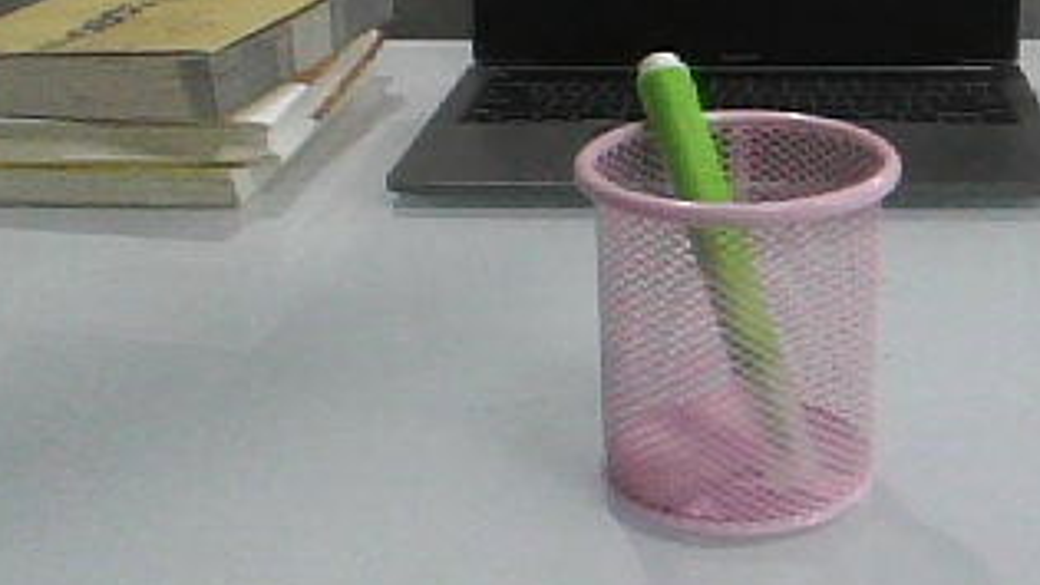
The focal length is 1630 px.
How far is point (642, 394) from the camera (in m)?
0.447
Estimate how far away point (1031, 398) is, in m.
0.541
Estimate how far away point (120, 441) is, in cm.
51.9
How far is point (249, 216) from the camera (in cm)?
70.6
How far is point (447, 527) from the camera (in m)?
0.466
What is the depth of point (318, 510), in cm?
47.5
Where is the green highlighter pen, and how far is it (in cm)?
(688, 130), 46.8 cm
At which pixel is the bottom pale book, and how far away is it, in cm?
(4, 180), 71.4 cm
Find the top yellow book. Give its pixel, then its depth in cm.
(140, 51), 70.0 cm
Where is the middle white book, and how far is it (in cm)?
(269, 127), 71.6 cm
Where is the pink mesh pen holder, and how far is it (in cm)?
(741, 252), 42.0 cm
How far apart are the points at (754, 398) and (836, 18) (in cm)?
49.3
